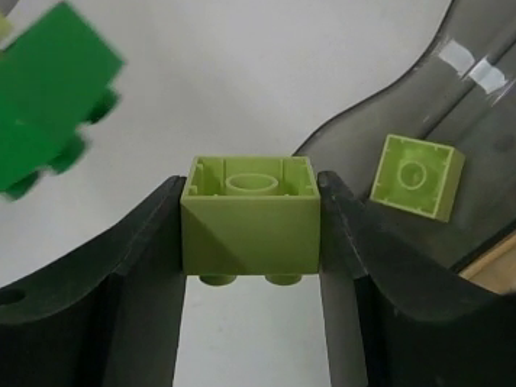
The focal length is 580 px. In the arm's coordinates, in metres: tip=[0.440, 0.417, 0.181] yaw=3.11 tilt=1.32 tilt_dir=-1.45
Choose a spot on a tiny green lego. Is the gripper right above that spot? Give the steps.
Tiny green lego: at (419, 173)
Spot straight below the gripper: (255, 185)
Gap right in the image ≈ 0.007 m
Gap up in the image ≈ 0.033 m
Image right, in the arm's axes = (cos(yaw), sin(yaw)) = (cos(3.11), sin(3.11)) = (-1.000, 0.032)
Image up, in the arm's axes = (-sin(yaw), cos(yaw)) = (-0.032, -1.000)
Move = gap right × image right + gap up × image up = 0.007 × (-1.000, 0.032) + 0.033 × (-0.032, -1.000) = (-0.008, -0.033) m
Goal = tip + move = (0.440, 0.417) + (-0.008, -0.033) = (0.432, 0.384) m
Distance to move = √((-0.008)² + (-0.033)²) = 0.034 m
Lined up (within 0.02 m)? 0.034 ≥ 0.02, so no
